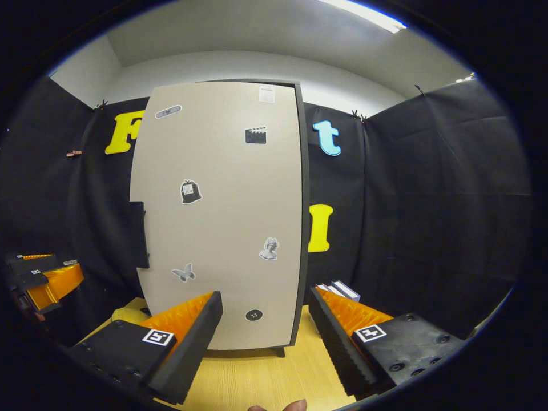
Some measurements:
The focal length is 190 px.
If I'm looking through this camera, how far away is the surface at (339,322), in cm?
8.1

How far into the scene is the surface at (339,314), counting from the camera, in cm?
9.1

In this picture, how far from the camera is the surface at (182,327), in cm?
7.3

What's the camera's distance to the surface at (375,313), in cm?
8.1

